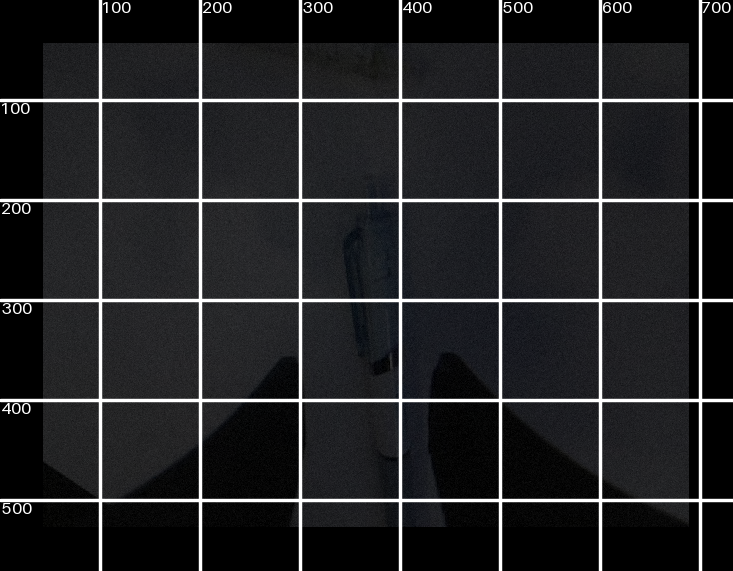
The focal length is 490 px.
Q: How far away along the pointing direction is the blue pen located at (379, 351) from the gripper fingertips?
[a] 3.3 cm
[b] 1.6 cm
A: [a]
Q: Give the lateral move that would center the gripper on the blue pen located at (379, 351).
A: 0.6 cm to the right
